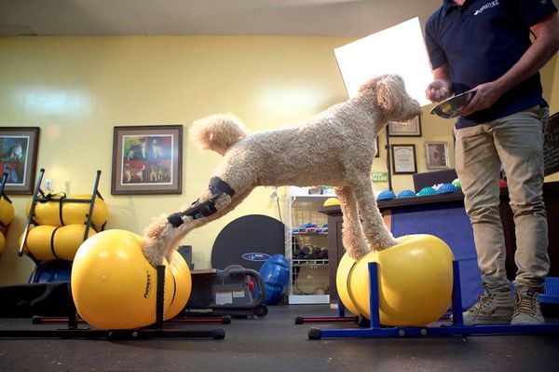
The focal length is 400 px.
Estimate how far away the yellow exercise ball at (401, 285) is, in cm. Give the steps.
Endpoints: (335, 279), (452, 279)
Actual span ≈ 34.6 cm
Span in the image = 452 - 335 = 117 px
Distance from the camera = focal length * actual span / span in the image = 400 * 34.6 / 117 = 118.3 cm
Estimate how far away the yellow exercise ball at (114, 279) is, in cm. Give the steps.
Endpoints: (114, 229), (114, 329)
Actual span ≈ 29.6 cm
Span in the image = 329 - 229 = 100 px
Distance from the camera = focal length * actual span / span in the image = 400 * 29.6 / 100 = 118.4 cm
